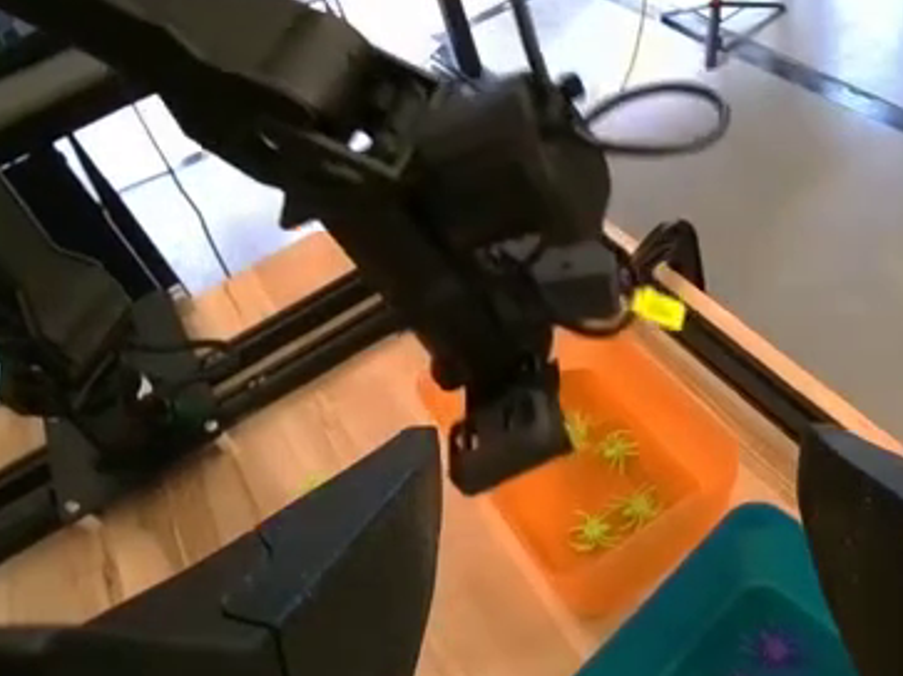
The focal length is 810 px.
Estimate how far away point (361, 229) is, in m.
0.362
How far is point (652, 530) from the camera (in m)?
0.433
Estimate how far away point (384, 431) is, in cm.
58.6
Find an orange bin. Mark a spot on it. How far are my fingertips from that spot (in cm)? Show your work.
Where the fingertips would meet: at (633, 457), depth ≈ 10.9 cm
Orange bin: at (625, 396), depth ≈ 55.5 cm
Ahead = object depth − fingertip depth = 55.5 − 10.9 = 44.6 cm
Right of the fingertips ≈ 3.8 cm
Down from the fingertips ≈ 3.4 cm
Straight-line distance = √(ahead² + right² + down²) = √(44.6² + 3.8² + 3.4²) = 44.9 cm
